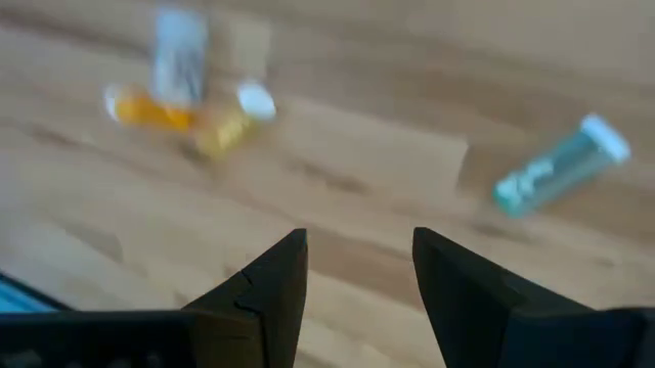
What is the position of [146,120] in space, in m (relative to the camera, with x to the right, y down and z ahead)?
(-0.155, -0.053, 0.272)

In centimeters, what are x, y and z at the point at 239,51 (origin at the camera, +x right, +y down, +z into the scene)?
(-6.7, -9.4, 23.4)

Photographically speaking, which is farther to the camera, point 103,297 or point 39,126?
point 103,297

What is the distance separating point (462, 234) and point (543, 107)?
0.302 feet

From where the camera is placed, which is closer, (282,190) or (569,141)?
(569,141)

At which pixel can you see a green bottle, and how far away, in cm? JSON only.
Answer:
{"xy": [562, 163], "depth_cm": 18.3}

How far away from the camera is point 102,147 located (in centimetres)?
30.9

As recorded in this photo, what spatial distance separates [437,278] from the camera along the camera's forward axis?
3.38 inches

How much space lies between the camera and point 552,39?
0.580 ft

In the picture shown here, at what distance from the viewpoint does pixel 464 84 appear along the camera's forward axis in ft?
0.645

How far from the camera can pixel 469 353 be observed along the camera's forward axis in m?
0.072

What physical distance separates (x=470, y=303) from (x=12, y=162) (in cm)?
49.2

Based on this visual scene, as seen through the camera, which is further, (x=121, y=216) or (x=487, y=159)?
(x=121, y=216)

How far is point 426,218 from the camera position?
22.8 cm

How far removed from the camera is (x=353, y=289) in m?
0.265

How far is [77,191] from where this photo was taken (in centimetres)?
34.4

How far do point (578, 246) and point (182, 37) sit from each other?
0.996ft

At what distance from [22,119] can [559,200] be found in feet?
1.595
